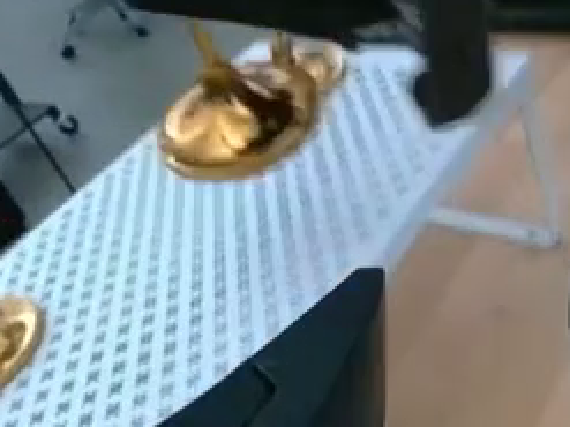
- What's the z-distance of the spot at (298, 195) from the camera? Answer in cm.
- 37.2 centimeters
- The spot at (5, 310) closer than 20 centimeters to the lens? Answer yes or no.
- No
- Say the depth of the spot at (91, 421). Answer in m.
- 0.309 meters
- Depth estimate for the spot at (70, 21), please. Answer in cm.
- 384.8 centimeters
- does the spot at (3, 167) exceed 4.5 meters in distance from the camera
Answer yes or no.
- No
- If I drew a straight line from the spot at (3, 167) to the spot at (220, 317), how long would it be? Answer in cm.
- 289.6 centimeters
